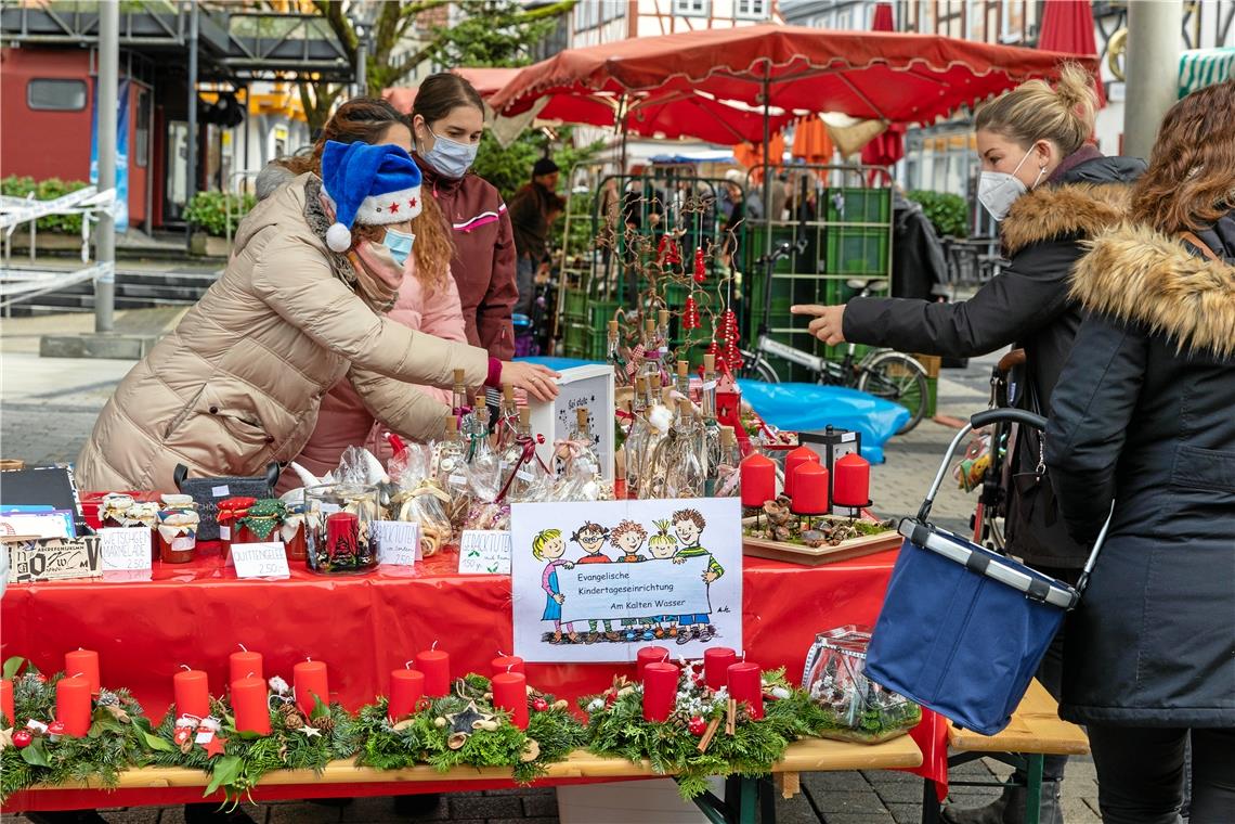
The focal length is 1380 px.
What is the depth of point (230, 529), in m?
2.969
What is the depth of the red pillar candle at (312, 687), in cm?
284.4
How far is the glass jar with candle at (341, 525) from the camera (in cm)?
292.8
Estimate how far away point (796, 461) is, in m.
3.303
